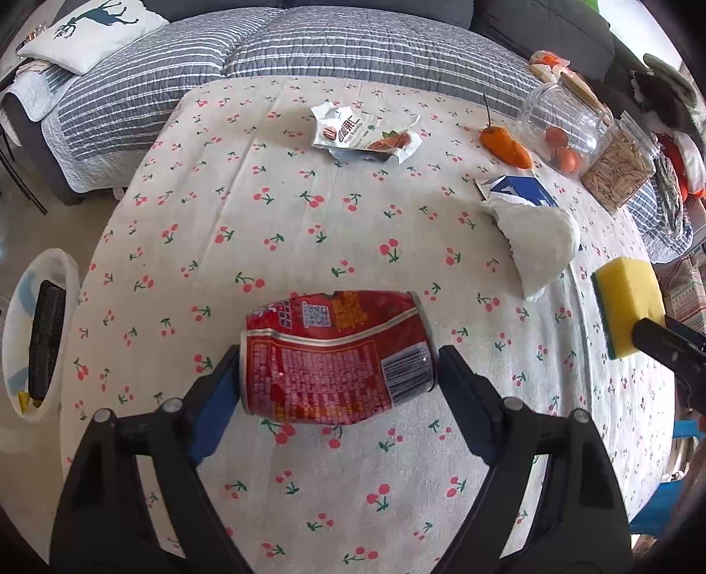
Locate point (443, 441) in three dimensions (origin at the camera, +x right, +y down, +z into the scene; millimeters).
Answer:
(57, 91, 124)

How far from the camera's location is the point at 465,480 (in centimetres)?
11.2

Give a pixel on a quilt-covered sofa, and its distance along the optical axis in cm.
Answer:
[309,49], 28.1 cm

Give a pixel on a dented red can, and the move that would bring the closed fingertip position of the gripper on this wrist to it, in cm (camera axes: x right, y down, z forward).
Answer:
[327,380], offset (-0.5, 0.4, -3.3)

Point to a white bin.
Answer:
[40, 331]

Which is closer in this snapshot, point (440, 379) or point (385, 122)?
point (440, 379)

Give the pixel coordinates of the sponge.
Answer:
(627, 300)

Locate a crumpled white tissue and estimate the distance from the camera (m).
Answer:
(534,239), 0.154 m

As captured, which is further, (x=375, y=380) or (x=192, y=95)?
(x=192, y=95)

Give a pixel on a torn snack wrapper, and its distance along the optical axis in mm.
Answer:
(362,133), 220 mm

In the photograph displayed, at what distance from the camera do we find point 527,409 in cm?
6.4

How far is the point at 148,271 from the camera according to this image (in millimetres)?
153

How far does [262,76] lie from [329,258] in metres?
0.301

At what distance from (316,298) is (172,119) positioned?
0.292 metres

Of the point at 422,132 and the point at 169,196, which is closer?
the point at 169,196

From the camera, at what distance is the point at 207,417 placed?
7.0cm

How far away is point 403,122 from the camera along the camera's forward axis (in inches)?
9.76

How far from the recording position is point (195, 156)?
20.6 cm

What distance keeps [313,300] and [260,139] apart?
0.583ft

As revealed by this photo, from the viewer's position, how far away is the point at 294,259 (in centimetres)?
16.5

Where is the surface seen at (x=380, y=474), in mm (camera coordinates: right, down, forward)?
(20, 103, 114)

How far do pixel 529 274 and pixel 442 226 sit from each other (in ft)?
0.250

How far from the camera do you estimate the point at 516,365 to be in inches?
5.77
